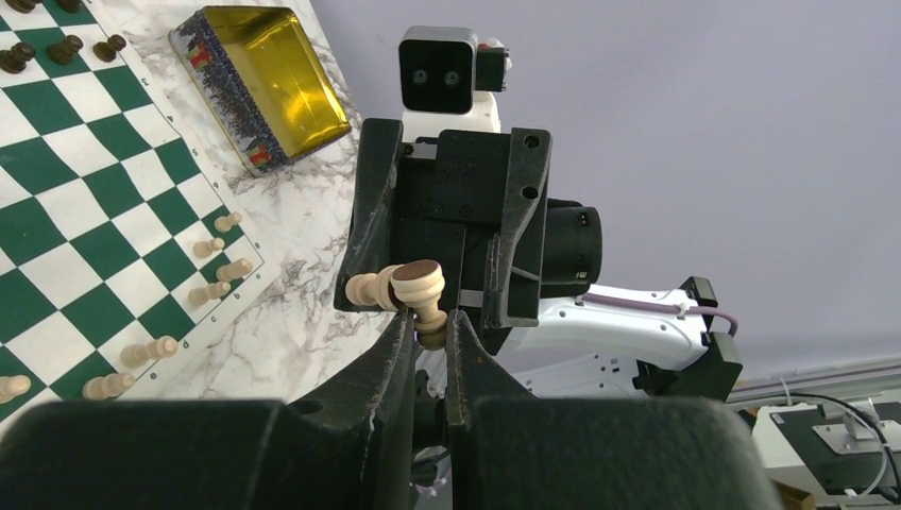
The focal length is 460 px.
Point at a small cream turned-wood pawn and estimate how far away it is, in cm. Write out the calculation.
Location: (418, 278)
Edge pixels: (411, 262), (440, 349)
Apparent span = √((440 - 411)² + (349 - 262)²) = 92 px
Actual span ≈ 2.9 cm
Distance from the camera = focal length × actual span / apparent span = 460 × 2.9 / 92 = 14.5 cm
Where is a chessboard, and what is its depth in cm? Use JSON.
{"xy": [139, 266], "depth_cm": 37.9}
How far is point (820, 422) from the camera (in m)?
0.775
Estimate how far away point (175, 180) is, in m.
0.431
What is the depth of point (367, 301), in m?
0.162
